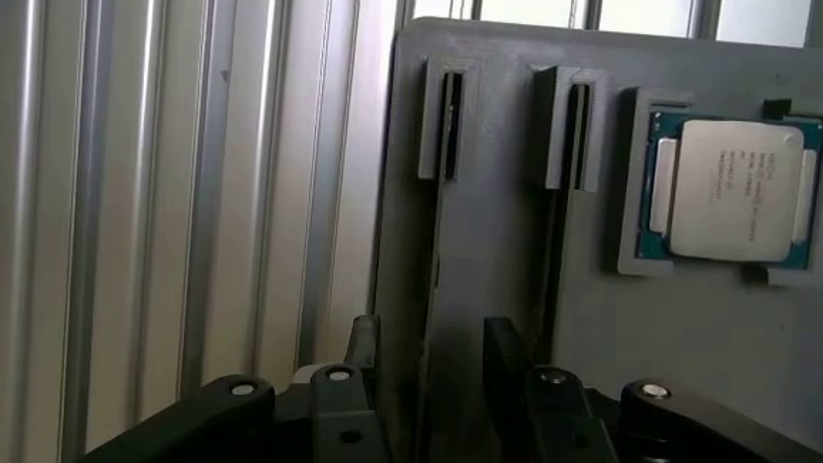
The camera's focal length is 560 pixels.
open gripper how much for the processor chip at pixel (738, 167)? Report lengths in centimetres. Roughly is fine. 4 centimeters
